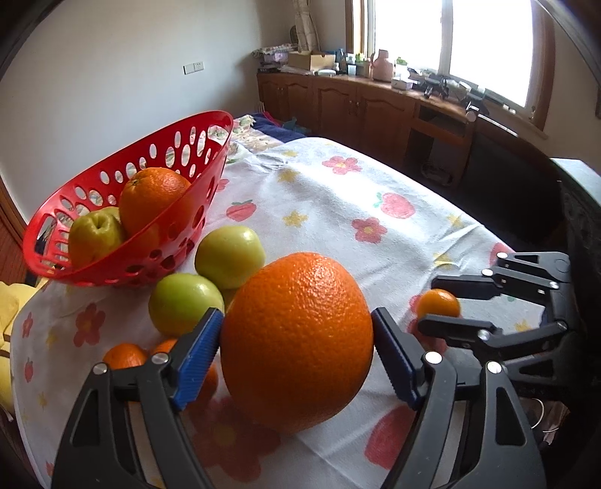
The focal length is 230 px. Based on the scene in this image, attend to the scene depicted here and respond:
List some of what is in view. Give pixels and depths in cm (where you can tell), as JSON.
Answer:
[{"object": "wooden cabinet", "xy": [360, 105], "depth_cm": 117.2}, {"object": "red perforated basket", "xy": [169, 240], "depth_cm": 14.3}, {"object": "flower-print cloth", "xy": [338, 210], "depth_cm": 24.5}, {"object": "green apple", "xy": [95, 233]}, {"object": "small mandarin", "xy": [437, 302], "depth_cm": 13.9}, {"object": "large orange", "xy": [296, 338], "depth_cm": 8.0}]

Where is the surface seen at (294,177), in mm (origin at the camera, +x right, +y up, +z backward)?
(-6, 95, -293)

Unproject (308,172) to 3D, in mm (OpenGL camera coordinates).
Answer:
(12, 104, -299)

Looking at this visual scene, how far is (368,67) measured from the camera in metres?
1.179

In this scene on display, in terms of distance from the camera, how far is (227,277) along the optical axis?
0.525 feet

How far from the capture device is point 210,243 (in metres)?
0.160

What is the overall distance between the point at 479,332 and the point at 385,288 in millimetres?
90

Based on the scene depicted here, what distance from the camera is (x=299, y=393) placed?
75 mm

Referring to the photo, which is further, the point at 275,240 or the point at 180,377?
the point at 275,240

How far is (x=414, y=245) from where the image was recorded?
0.691 feet

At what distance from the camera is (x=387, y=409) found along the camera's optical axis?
0.387 feet

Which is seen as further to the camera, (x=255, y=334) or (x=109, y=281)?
(x=109, y=281)

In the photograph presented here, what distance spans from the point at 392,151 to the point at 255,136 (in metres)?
0.778

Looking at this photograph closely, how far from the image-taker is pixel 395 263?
0.197 m

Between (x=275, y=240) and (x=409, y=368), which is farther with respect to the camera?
(x=275, y=240)

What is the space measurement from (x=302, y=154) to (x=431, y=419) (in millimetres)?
355

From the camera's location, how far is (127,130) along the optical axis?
129.3 centimetres

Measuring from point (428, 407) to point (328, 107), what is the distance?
1.682 meters
